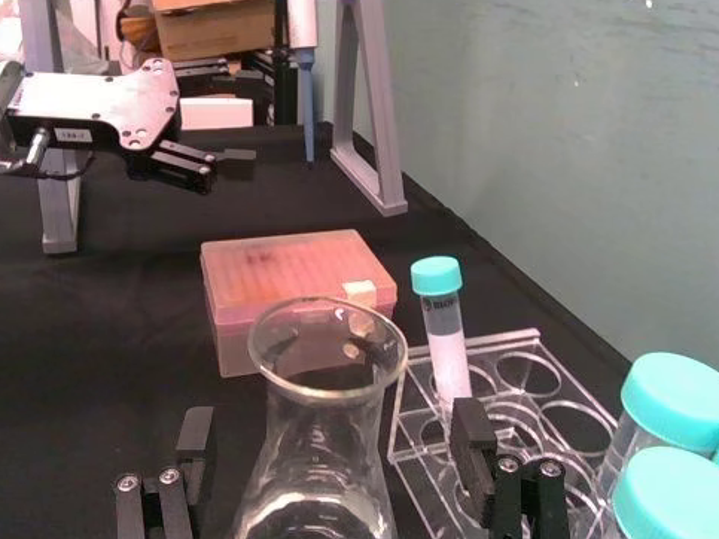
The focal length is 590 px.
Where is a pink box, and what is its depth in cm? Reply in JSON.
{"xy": [250, 276], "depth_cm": 37.8}
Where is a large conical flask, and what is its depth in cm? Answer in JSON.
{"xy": [328, 355], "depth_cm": 17.9}
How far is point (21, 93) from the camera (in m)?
0.356
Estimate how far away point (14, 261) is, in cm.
48.0
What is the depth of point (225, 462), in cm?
31.0
